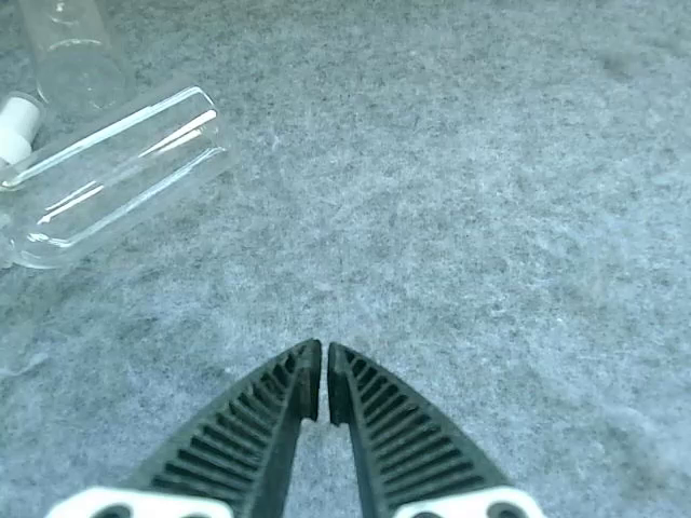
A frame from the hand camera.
(1) Need depth of pixel column 460, row 294 from the camera. Tell me briefly.
Solution: It's roughly 7.3 inches from the lens.
(2) Which one is farther, camera-wise: pixel column 351, row 110 or pixel column 407, row 254? Tell me briefly.
Solution: It would be pixel column 351, row 110.
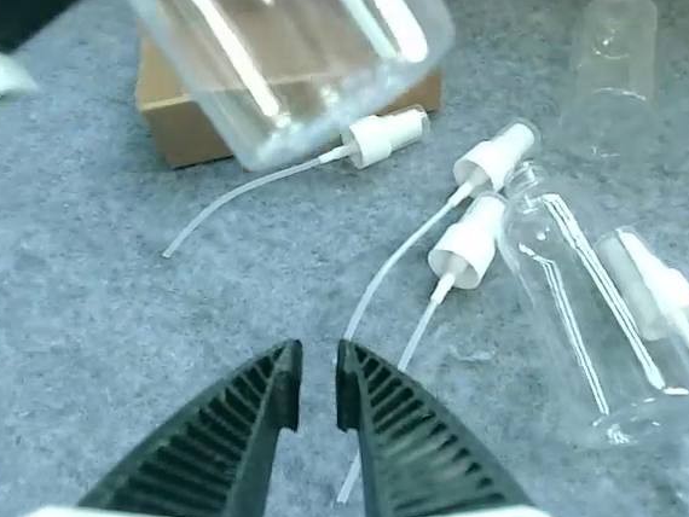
(3) Need depth of pixel column 573, row 419 from the camera. Tell me briefly.
Solution: It's roughly 7.4 inches from the lens.
(4) Which one is farther, camera-wise: pixel column 10, row 199 or pixel column 198, row 482? Tell me briefly.
Solution: It would be pixel column 10, row 199.
